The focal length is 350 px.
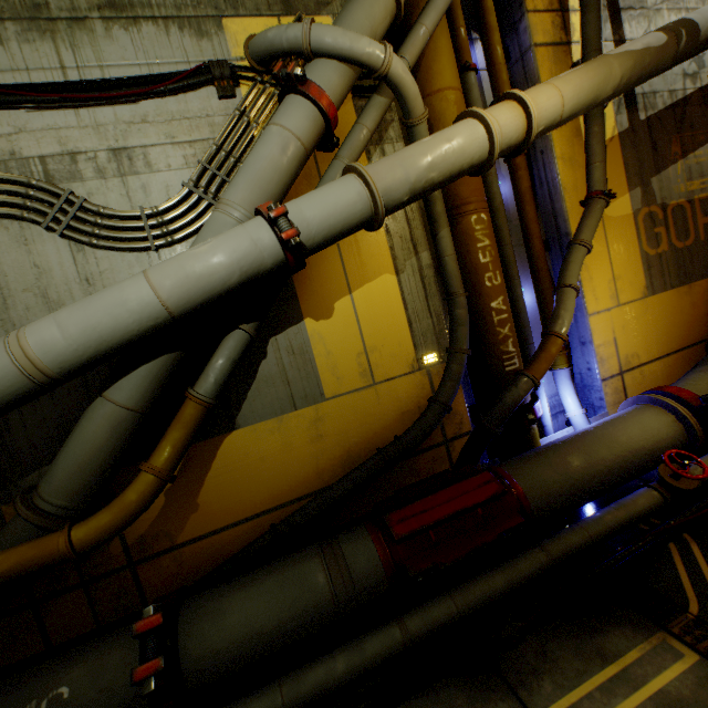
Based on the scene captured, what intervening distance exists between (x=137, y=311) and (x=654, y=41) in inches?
249

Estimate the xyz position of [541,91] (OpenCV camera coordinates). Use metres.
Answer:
(1.98, -2.78, 3.75)

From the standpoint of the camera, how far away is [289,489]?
4.25m

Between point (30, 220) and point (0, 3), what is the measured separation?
6.85ft

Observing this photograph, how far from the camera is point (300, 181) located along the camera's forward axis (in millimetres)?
4230

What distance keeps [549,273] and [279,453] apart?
465cm

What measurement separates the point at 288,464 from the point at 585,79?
5465 mm

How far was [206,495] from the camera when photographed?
399 centimetres

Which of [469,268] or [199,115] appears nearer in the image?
[199,115]

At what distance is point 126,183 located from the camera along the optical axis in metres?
3.72

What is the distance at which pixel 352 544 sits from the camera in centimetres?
338

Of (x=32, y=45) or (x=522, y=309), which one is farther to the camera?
(x=522, y=309)

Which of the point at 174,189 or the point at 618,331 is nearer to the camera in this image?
the point at 174,189

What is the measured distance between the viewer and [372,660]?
2.77m

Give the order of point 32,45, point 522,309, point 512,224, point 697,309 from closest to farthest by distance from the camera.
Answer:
point 32,45
point 522,309
point 512,224
point 697,309

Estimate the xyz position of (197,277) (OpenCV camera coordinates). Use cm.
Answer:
(-124, -61, 281)

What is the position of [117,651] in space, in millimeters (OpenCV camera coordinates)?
(-1887, 2373, 2828)

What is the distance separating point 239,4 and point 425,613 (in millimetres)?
6500

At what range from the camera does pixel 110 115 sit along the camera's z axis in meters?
3.67

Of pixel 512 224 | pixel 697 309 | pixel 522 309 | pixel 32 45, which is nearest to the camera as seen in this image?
pixel 32 45

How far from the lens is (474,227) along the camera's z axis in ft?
15.1

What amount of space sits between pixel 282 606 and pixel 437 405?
8.78 feet

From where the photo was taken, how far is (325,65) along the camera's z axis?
11.7ft
